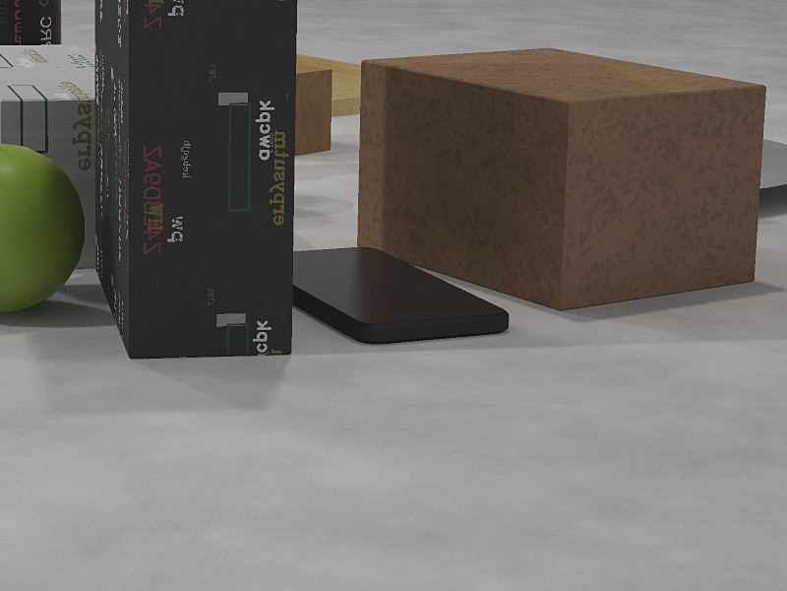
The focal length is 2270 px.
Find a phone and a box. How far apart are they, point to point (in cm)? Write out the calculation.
Phone: at (387, 298), depth ≈ 93.4 cm
Box: at (561, 173), depth ≈ 94.5 cm
Offset in the image plane ≈ 8.9 cm
Depth offset = 94.5 - 93.4 = 1.1 cm
Distance = √(offset in the image plane² + depth offset²) = √(8.9² + 1.1²) = 9.0 cm
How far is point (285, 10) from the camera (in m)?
0.843
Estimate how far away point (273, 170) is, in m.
0.856
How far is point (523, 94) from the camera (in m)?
0.959
